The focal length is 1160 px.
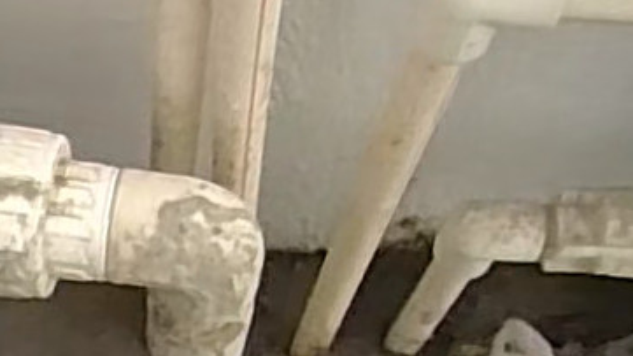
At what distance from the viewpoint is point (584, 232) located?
0.545 meters

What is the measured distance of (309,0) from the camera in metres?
0.506

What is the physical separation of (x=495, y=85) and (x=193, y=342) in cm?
21.4

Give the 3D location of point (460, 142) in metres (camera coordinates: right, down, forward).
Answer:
(0.077, -0.018, 0.631)

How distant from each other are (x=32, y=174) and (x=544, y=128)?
315 mm

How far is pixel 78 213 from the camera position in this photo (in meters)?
0.392

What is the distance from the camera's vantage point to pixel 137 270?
399 mm

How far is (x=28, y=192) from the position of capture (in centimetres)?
38.4

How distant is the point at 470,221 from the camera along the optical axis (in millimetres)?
542

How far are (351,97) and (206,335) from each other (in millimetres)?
160

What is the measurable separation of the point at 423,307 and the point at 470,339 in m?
0.130

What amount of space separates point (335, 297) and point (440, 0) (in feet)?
0.851

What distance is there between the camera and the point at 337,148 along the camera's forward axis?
611mm

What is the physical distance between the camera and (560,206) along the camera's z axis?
0.553 m

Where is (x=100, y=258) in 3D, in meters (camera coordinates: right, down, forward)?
(-0.075, 0.028, 0.397)

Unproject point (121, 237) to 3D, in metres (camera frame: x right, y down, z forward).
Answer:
(-0.067, 0.020, 0.394)

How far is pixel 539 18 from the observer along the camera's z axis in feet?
1.266
